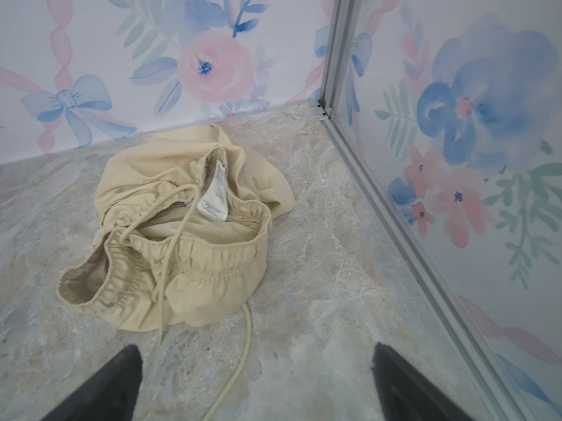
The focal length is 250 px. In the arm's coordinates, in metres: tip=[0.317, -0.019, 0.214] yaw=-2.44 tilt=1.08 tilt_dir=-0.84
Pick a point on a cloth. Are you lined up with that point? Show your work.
Cloth: pixel (145, 292)
Going straight down, the gripper lands at: (265, 386)
Error right in the picture ≈ -0.137 m
Error up in the picture ≈ 0.086 m
Picture right, in the arm's axes = (cos(yaw), sin(yaw)) = (cos(-2.44), sin(-2.44)) = (-0.764, -0.645)
Picture up, in the arm's axes = (-sin(yaw), cos(yaw)) = (0.645, -0.764)
Move = error right * picture right + error up * picture up = -0.137 * (-0.764, -0.645) + 0.086 * (0.645, -0.764) = (0.160, 0.023) m
Target = tip + move = (0.317, -0.019) + (0.160, 0.023) = (0.477, 0.004) m
Distance to move = sqrt(0.160^2 + 0.023^2) = 0.162 m
Lined up (within 0.02 m)? 0.162 >= 0.02, so no
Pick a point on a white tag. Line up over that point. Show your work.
White tag: pixel (211, 207)
Going straight down, the gripper lands at: (265, 386)
Error right in the picture ≈ -0.064 m
Error up in the picture ≈ 0.174 m
Picture right, in the arm's axes = (cos(yaw), sin(yaw)) = (cos(-2.44), sin(-2.44)) = (-0.764, -0.645)
Picture up, in the arm's axes = (-sin(yaw), cos(yaw)) = (0.645, -0.764)
Move = error right * picture right + error up * picture up = -0.064 * (-0.764, -0.645) + 0.174 * (0.645, -0.764) = (0.161, -0.092) m
Target = tip + move = (0.317, -0.019) + (0.161, -0.092) = (0.478, -0.111) m
Distance to move = sqrt(0.161^2 + (-0.092)^2) = 0.185 m
Already lined up (within 0.02 m)? 0.185 >= 0.02, so no
